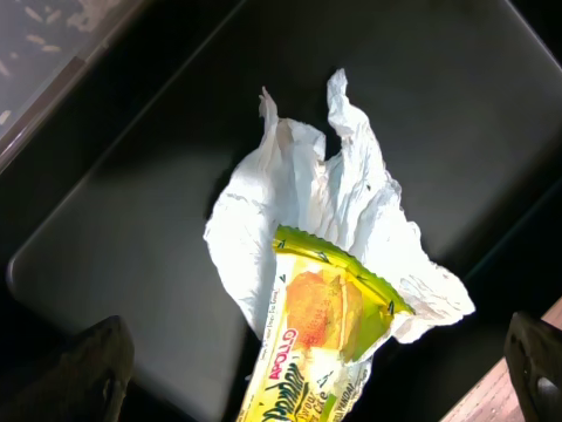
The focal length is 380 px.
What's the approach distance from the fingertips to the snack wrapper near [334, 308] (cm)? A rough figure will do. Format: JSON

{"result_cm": 4}

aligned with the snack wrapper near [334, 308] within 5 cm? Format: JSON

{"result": true}

